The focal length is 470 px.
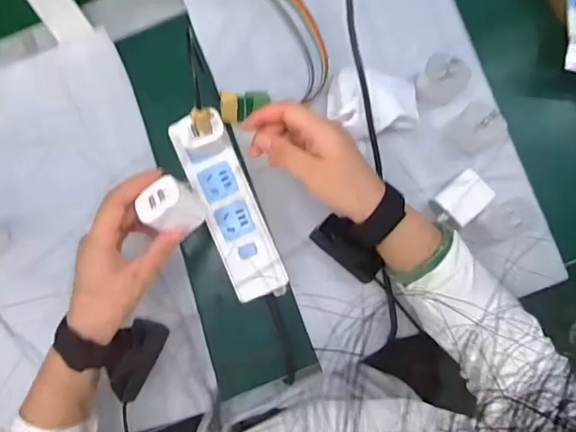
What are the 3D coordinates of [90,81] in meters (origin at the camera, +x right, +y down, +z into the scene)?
(-0.208, -0.141, 0.485)

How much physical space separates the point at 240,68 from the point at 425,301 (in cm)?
30.1

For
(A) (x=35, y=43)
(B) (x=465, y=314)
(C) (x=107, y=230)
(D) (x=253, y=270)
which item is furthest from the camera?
(A) (x=35, y=43)

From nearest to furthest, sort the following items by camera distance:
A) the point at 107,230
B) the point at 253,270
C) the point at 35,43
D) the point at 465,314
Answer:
the point at 107,230 → the point at 465,314 → the point at 253,270 → the point at 35,43

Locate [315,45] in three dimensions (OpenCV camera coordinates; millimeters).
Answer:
(27, -170, 470)

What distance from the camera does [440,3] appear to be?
19.80 inches

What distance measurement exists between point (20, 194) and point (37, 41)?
17.1 cm

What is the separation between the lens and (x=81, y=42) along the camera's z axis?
0.484 m

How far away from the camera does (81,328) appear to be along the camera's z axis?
375 mm

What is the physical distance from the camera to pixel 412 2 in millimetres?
503

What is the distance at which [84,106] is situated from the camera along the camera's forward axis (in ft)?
1.600

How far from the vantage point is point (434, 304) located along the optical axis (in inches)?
16.67

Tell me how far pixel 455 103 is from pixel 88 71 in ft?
1.242

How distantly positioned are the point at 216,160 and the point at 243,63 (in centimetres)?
11.6

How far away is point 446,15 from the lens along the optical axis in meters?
0.502

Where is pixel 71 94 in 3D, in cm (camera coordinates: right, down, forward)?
(-22.9, -12.9, 48.6)

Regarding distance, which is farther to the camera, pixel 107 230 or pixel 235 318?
pixel 235 318

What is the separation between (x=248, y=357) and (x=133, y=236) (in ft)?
0.561

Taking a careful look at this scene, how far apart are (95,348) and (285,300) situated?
0.186 metres

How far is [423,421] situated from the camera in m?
0.456

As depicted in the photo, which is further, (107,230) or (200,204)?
(200,204)

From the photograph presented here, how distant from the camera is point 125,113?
0.488m

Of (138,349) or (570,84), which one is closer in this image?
(138,349)
